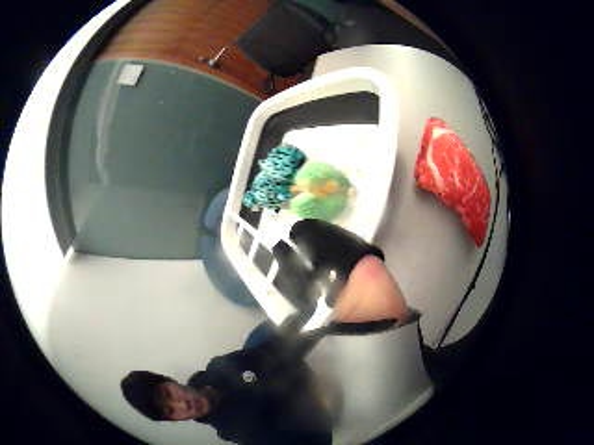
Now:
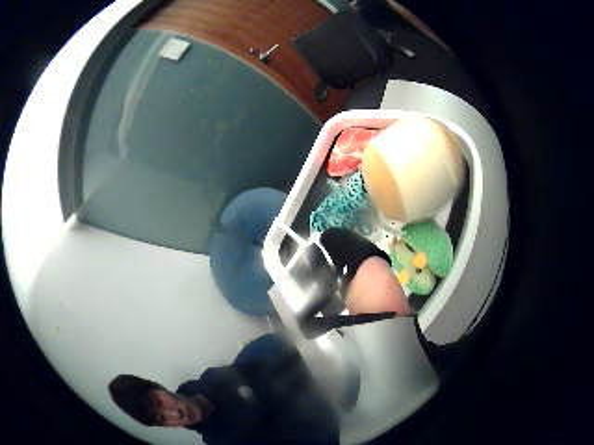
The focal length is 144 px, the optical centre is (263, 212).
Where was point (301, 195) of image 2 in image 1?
[242, 182]
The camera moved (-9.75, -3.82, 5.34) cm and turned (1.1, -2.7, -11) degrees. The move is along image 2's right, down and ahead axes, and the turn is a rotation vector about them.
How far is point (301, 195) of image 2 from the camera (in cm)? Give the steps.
Match in image 1: (242, 182)
Lens distortion: small
Without the rotation = (242, 182) rotated by (-1.1, 2.7, 11) degrees = (255, 182)
Shift in x = 255 − 301 = -46 px
Pixels from centre = 255 − 263 = -8 px
Depth = (focal length × move right − pixels from centre × move ahead) ÷ shift = (144 × (-9.75) − (-8) × 5.34) ÷ (-46) = (-1404 − (-42.72)) ÷ (-46) = -1361.28 ÷ (-46) = 29.6 cm
